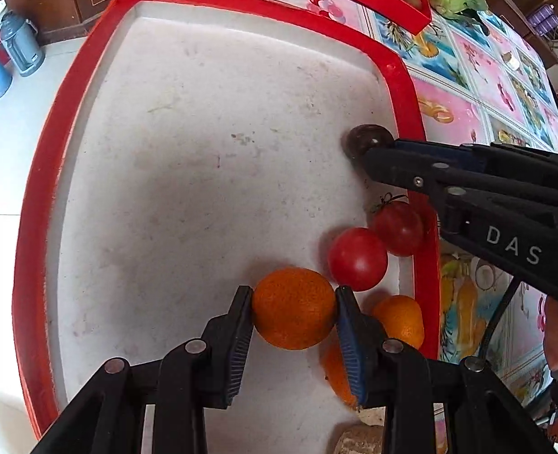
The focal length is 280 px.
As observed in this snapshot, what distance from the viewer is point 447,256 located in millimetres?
179

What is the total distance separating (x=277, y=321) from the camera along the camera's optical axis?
101 mm

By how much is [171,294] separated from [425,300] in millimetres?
138

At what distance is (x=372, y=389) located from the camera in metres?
0.07

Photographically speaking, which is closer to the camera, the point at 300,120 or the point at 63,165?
the point at 63,165

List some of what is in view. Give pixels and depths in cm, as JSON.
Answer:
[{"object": "orange", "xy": [294, 308], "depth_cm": 10.2}, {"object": "red-rimmed white tray", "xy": [217, 196], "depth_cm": 13.3}]

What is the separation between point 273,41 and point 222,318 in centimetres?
17.5

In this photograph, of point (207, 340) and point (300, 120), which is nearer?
point (207, 340)

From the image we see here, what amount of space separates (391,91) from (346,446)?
0.24 metres

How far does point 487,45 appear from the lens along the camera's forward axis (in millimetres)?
296

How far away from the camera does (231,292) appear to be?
127 mm

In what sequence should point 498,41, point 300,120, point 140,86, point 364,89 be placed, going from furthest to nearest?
point 498,41
point 364,89
point 300,120
point 140,86

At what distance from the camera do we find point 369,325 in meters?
0.09

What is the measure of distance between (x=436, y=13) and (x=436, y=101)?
216mm

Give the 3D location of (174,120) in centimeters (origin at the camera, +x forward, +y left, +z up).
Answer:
(13.1, 5.5, 5.5)

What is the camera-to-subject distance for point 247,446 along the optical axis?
0.368 ft

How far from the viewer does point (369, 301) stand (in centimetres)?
15.0

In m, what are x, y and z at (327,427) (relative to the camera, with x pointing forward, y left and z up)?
(0.127, -0.026, -0.114)
